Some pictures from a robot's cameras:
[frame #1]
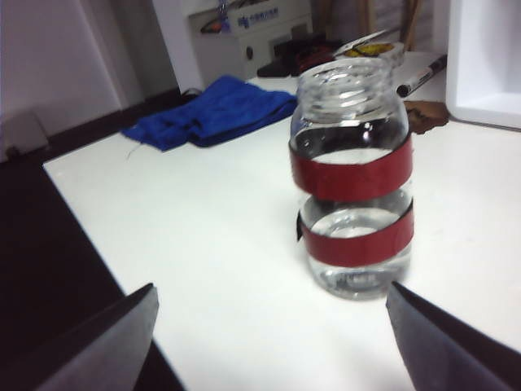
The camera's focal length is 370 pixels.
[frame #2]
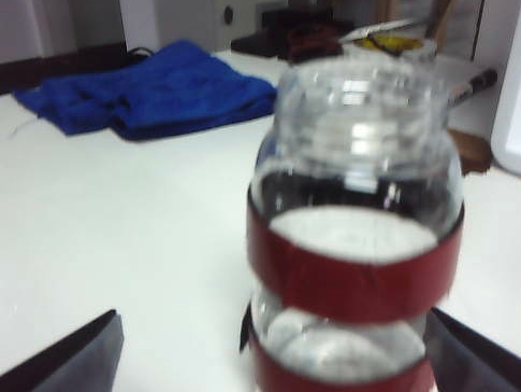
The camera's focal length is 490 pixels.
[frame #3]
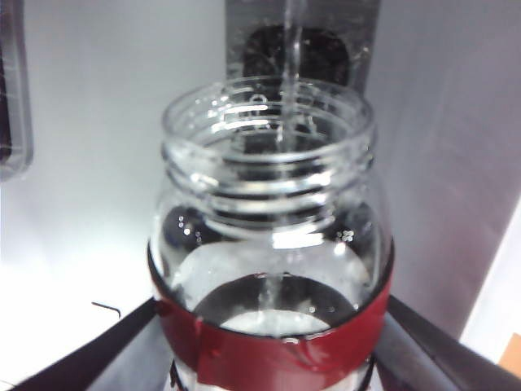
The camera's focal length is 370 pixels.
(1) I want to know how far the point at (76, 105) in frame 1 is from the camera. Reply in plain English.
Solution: Roughly 12ft from the viewpoint.
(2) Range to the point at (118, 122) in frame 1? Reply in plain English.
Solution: I'd estimate 12ft.
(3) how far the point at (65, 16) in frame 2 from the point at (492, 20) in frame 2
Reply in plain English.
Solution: 13ft or so.
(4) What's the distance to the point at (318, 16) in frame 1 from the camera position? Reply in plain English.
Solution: The depth is 6ft.
